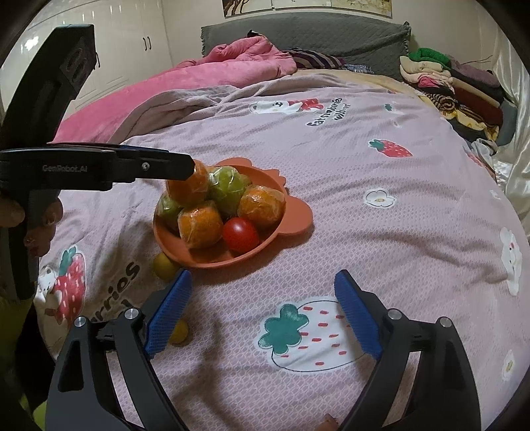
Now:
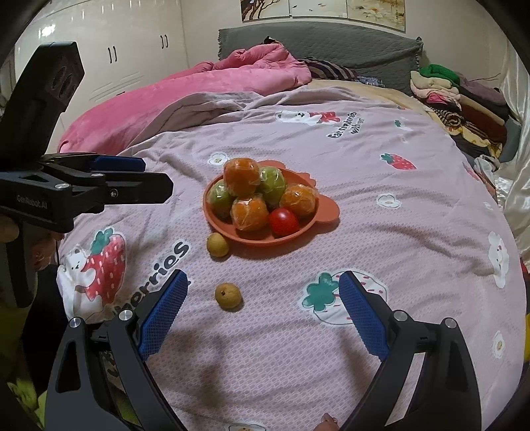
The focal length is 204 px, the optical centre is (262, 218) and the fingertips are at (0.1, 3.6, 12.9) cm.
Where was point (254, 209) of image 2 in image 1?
[201, 222]
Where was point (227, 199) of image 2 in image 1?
[176, 210]
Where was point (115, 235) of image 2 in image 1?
[77, 254]
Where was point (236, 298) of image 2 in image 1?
[183, 332]
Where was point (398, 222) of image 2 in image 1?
[392, 227]
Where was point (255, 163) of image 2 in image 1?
[201, 166]
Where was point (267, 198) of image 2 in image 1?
[222, 206]
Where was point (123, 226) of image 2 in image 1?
[83, 245]
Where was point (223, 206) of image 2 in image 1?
[173, 218]
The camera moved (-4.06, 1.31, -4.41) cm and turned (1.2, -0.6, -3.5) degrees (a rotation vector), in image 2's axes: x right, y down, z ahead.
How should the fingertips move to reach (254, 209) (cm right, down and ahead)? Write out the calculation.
In image 1: (201, 222)
Lens distortion: small
Without the rotation = (201, 222) rotated by (-1.2, 0.6, 3.5) degrees = (203, 223)
Shift in x = 203 - 254 = -51 px
Pixels from centre = 203 - 262 = -59 px
Depth = (focal length · move right - pixels from centre · move ahead) / shift = (204 · (-4.06) - (-59) · (-4.41)) / (-51) = (-828.24 - 260.19) / (-51) = -1088.43 / (-51) = 21.3 cm
Right of the camera = (x - centre x) · depth / focal length = (254 - 262) · 21.3 / 204 = -0.8 cm
Down from the camera = (y - centre y) · depth / focal length = (209 - 218) · 21.3 / 204 = -0.9 cm
Offset = (right, down, depth) - fingertips = (-0.8, -0.9, 21.3) - (0.1, 3.6, 12.9) = (-0.9, -4.5, 8.4) cm
Between the fingers? no
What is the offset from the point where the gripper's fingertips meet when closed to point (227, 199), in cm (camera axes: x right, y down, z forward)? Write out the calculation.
In image 1: (176, 210)
Lens distortion: too large to triangulate
Depth ≈ 22.5 cm
Right of the camera = (x - centre x) · depth / focal length = (227 - 262) · 22.5 / 204 = -3.9 cm
Down from the camera = (y - centre y) · depth / focal length = (199 - 218) · 22.5 / 204 = -2.1 cm
Offset = (right, down, depth) - fingertips = (-3.9, -2.1, 22.5) - (0.1, 3.6, 12.9) = (-4.0, -5.7, 9.6) cm
Between the fingers? no
